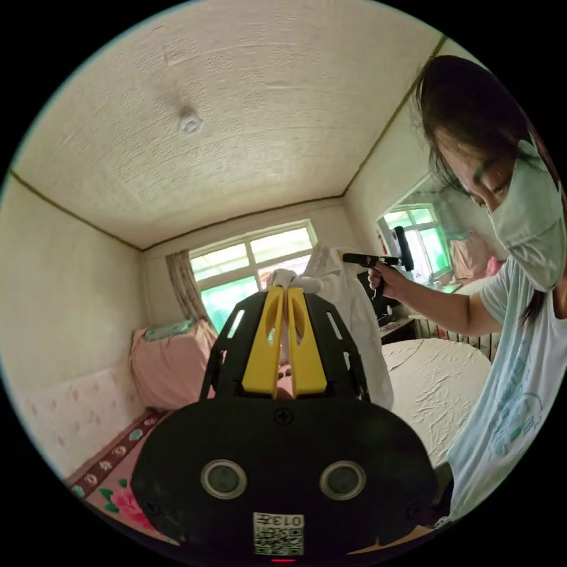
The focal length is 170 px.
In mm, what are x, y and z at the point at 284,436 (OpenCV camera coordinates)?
(-1, 46, 40)

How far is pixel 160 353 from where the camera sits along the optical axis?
50.10 inches

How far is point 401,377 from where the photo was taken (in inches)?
35.91

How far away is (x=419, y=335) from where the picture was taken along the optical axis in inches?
61.37

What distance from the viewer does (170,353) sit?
1.31 metres

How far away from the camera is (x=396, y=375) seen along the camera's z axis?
3.149 ft

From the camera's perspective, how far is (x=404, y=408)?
2.078 ft

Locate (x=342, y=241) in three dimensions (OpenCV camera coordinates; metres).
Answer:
(0.842, -0.710, 2.355)

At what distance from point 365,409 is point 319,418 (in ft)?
0.06

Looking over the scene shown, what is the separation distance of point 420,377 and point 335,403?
129.0cm

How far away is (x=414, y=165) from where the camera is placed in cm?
102.8

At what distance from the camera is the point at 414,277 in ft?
5.60

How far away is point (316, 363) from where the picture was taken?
0.07 meters

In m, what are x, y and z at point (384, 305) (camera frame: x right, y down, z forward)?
(1.311, 0.218, 1.995)

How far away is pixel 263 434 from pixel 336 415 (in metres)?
0.03
